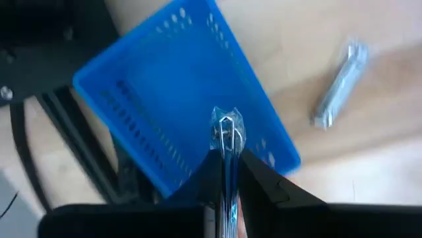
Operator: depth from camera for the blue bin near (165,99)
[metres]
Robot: 0.211 m
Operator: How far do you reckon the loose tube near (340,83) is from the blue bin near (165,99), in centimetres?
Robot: 17.2 cm
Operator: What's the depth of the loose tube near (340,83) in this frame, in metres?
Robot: 0.206 m
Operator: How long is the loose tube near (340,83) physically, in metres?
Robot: 0.088 m
